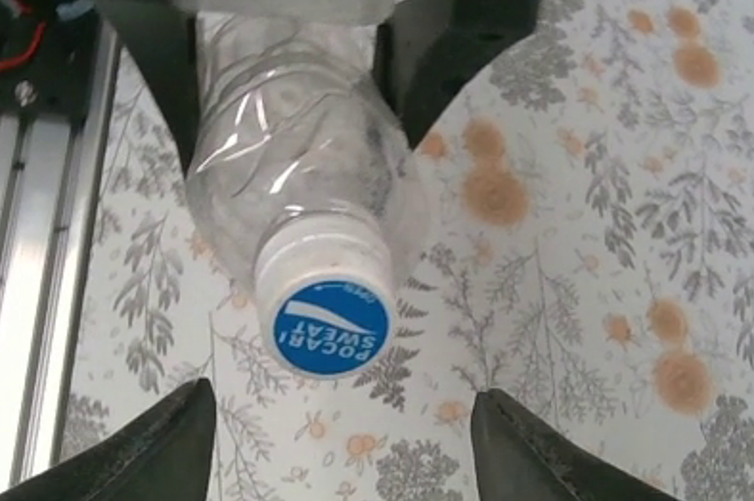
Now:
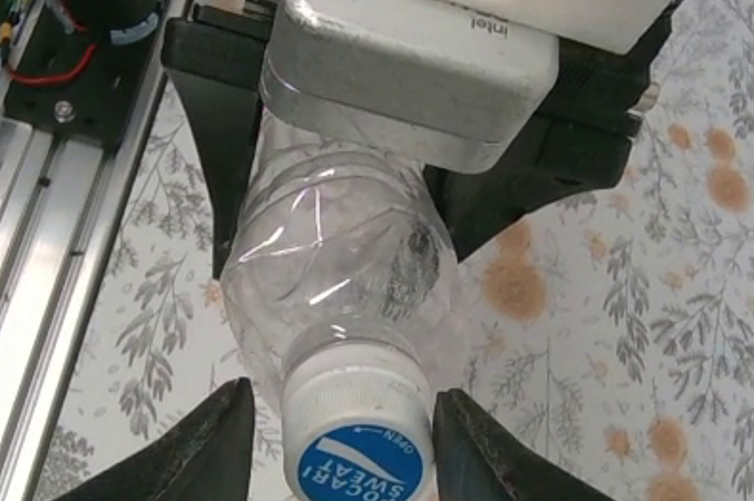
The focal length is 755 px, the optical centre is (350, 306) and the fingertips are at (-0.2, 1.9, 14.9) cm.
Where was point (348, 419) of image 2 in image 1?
[308, 279]
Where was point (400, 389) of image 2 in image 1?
[354, 247]
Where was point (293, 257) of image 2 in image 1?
[245, 156]
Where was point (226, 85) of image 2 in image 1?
[147, 1]
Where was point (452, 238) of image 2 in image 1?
[401, 121]
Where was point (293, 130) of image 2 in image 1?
[235, 48]
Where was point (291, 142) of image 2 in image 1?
[234, 59]
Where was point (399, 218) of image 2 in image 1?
[337, 101]
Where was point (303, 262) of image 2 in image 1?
[254, 157]
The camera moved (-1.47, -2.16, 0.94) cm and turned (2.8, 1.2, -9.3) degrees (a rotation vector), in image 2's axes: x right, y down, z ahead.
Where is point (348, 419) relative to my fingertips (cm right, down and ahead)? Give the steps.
In image 1: (308, 279)
Lens distortion: small
Corrected for the turn = (308, 279) rotated by (-2.8, -1.2, 9.3) degrees = (294, 308)
Shift in y = 308 − 419 = -111 px
Pixels from centre = 308 − 306 = 2 px
Depth = (focal length × move down − pixels from centre × move ahead) ÷ shift = (755 × (-2.16) − 2 × 0.94) ÷ (-111) = (-1630.8 − 1.88) ÷ (-111) = -1632.68 ÷ (-111) = 14.7 cm
Right of the camera = (x − centre x) × depth ÷ focal length = (348 − 350) × 14.7 ÷ 755 = 0.0 cm
Down from the camera = (y − centre y) × depth ÷ focal length = (419 − 306) × 14.7 ÷ 755 = 2.2 cm
From the fingertips = (right, down, depth) − fingertips = (0.0, 2.2, 14.7) − (-0.2, 1.9, 14.9) = (0.2, 0.3, -0.2) cm
Between the fingers? yes
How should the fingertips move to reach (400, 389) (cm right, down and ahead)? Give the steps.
In image 1: (354, 247)
Lens distortion: small
Corrected for the turn = (354, 247) rotated by (-2.8, -1.2, 9.3) degrees = (345, 284)
Shift in y = 284 − 389 = -105 px
Pixels from centre = 284 − 306 = -22 px
Depth = (focal length × move down − pixels from centre × move ahead) ÷ shift = (755 × (-2.16) − (-22) × 0.94) ÷ (-105) = (-1630.8 − (-20.68)) ÷ (-105) = -1610.12 ÷ (-105) = 15.3 cm
Right of the camera = (x − centre x) × depth ÷ focal length = (400 − 350) × 15.3 ÷ 755 = 1.0 cm
Down from the camera = (y − centre y) × depth ÷ focal length = (389 − 306) × 15.3 ÷ 755 = 1.7 cm
From the fingertips = (right, down, depth) − fingertips = (1.0, 1.7, 15.3) − (-0.2, 1.9, 14.9) = (1.2, -0.2, 0.4) cm
Between the fingers? yes
